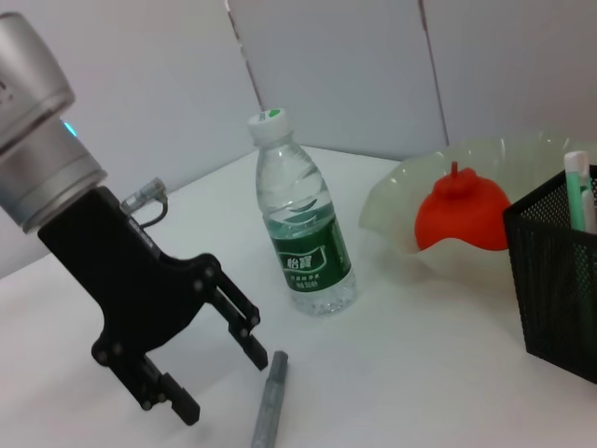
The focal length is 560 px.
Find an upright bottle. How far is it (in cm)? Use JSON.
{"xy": [300, 230], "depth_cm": 45.2}
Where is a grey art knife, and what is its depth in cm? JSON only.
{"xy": [270, 402], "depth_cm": 40.3}
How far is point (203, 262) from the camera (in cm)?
35.9
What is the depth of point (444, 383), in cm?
38.2
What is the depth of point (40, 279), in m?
0.761
